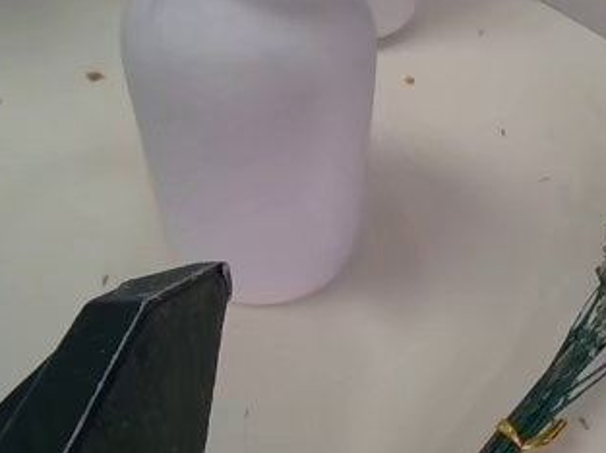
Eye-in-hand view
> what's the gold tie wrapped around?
the bundle of thin green strands
> Please give distance of the rounded vase at (254,74) from pixel (605,368).
Roughly 0.166 m.
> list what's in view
A large frosted white container, part of another white item behind it, a gold-tied bundle of green strands, a black gripper finger and small specks of debris on a white surface.
> Estimate the camera's range to pixel (148,355).
The camera is 0.076 m from pixel (148,355).
> At what distance from the camera does the rounded vase at (254,74) appear?
Close to 0.212 m.
> Tell me the distance from the viewpoint to pixel (479,211).
About 0.321 m.
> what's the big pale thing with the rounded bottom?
It's a smooth, frosted-looking white container, like a vase or jar.
